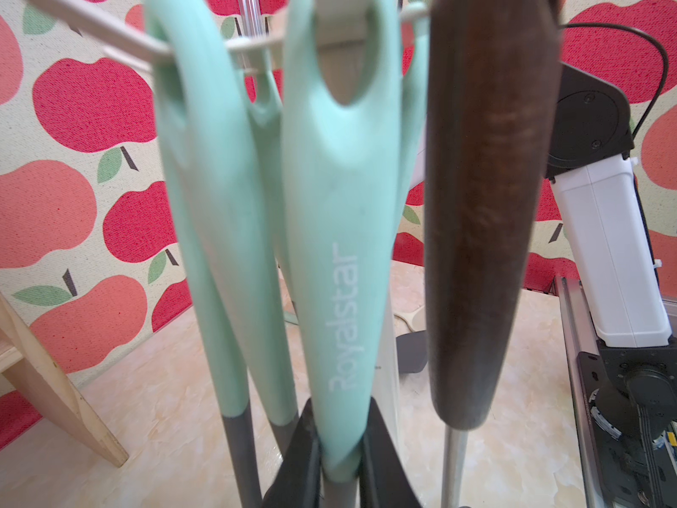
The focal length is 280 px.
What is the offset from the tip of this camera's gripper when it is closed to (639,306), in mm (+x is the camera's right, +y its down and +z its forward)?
(273, -4, 161)

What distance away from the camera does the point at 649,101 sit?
43.2cm

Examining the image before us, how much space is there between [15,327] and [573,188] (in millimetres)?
512

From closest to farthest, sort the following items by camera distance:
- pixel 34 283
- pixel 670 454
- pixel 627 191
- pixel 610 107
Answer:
pixel 610 107, pixel 627 191, pixel 670 454, pixel 34 283

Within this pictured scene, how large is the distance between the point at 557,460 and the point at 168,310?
0.701m

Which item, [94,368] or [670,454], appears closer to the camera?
[670,454]

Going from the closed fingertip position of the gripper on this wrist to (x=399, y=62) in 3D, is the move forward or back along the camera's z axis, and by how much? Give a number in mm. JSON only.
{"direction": "back", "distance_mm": 48}

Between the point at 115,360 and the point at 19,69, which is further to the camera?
the point at 115,360

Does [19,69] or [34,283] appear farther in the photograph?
[34,283]

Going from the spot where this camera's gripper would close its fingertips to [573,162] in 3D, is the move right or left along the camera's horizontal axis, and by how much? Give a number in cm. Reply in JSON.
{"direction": "right", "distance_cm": 18.6}

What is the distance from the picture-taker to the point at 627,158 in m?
0.214

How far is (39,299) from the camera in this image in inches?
17.46

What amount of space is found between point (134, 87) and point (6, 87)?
166 mm

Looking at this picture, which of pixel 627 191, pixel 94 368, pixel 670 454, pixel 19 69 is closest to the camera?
pixel 627 191

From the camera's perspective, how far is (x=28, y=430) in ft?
1.416

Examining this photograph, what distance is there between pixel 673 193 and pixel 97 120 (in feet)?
3.188

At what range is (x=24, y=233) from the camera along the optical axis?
1.375 ft

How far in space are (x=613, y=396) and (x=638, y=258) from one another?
0.203 metres

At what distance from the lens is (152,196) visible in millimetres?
560

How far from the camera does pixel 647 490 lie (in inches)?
11.93

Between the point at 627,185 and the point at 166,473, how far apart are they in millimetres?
564

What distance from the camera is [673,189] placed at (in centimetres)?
46.8

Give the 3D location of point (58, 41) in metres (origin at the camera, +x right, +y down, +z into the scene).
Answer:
(-0.418, -0.297, 0.419)

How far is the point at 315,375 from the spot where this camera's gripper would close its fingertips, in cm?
3.8

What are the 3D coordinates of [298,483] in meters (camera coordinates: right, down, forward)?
(-0.008, 0.046, 0.061)

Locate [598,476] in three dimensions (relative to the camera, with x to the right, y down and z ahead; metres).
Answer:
(0.295, 0.236, 0.324)

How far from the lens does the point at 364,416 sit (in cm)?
7.3
